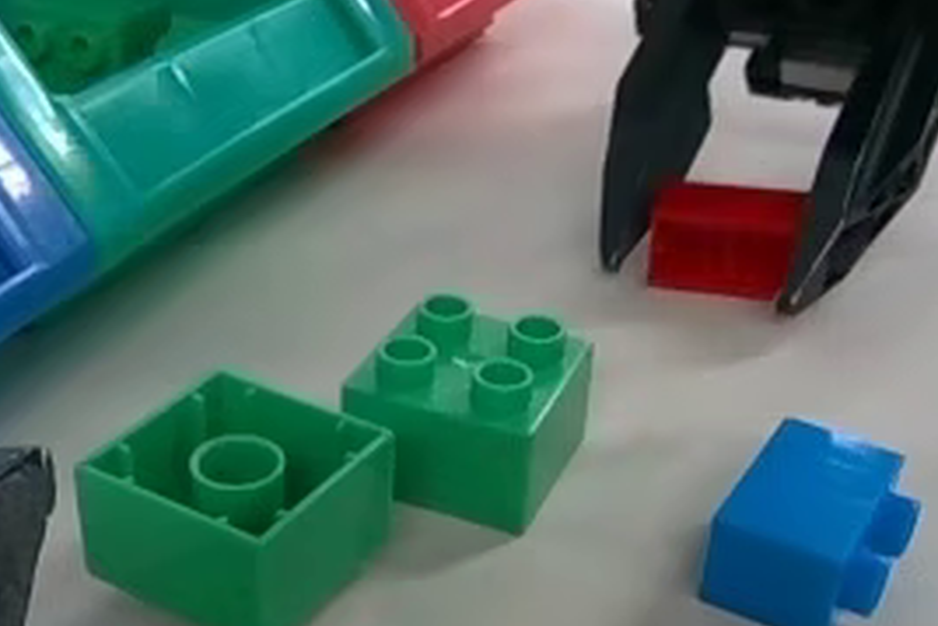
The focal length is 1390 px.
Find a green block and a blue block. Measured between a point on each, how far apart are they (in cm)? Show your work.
Green block: pixel (239, 501), depth ≈ 18.8 cm
Blue block: pixel (817, 526), depth ≈ 19.2 cm
Difference in the image plane ≈ 8.0 cm
Depth difference = 19.2 − 18.8 = 0.4 cm
Straight-line distance = √(difference in the image plane² + depth difference²) = √(8.0² + 0.4²) = 8.0 cm
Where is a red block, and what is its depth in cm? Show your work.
Position in the image: (722, 239)
Edges: (654, 230), (796, 248)
Size in pixels = √((796 − 654)² + (248 − 230)²) = 143 px
True size ≈ 2.8 cm
Depth = focal length × true size ÷ size in pixels = 1390 × 2.8 ÷ 143 = 27.2 cm
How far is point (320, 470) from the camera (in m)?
0.203
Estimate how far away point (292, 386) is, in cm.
24.7
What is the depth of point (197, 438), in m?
0.206
